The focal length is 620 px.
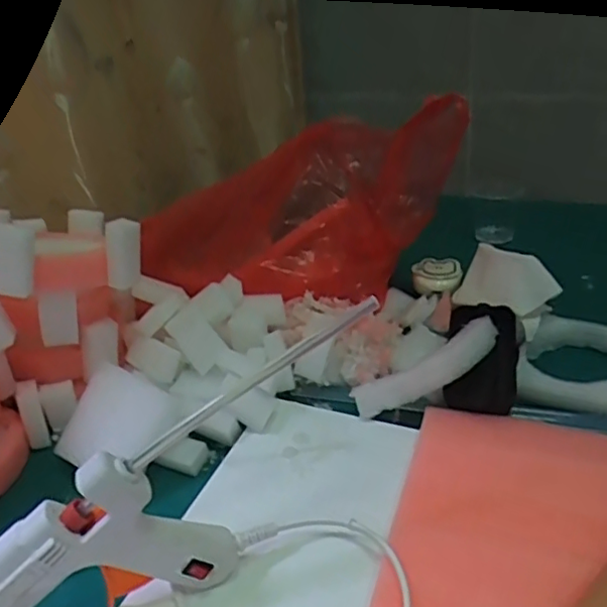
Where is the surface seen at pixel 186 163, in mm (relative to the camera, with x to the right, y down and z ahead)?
(-172, -204, 902)

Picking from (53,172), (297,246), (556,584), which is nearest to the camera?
(556,584)

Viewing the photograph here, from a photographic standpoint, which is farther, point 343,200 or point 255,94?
point 255,94

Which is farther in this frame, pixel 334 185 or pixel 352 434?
pixel 334 185

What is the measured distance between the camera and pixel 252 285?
0.56 meters

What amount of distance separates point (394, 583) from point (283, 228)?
12.13 inches

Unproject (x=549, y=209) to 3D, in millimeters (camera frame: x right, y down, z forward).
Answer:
(310, -119, 781)

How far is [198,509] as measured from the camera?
15.99 inches

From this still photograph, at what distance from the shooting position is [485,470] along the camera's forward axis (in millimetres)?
394

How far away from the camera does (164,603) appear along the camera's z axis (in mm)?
344

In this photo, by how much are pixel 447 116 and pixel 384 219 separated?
10.4 centimetres

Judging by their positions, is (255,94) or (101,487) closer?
(101,487)

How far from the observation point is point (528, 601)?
32.4 centimetres

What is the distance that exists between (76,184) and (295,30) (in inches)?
21.08

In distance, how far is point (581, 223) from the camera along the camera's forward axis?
30.69 inches

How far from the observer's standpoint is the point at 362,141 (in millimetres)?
532

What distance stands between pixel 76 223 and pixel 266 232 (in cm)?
15.8

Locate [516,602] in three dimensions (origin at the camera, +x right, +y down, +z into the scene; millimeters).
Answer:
(112, 157, 324)

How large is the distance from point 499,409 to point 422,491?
10.1cm

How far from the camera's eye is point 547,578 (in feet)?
1.09

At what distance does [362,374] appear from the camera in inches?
19.35

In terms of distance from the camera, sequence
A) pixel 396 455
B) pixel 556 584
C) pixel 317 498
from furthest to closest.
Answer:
1. pixel 396 455
2. pixel 317 498
3. pixel 556 584

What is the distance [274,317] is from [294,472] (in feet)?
0.47
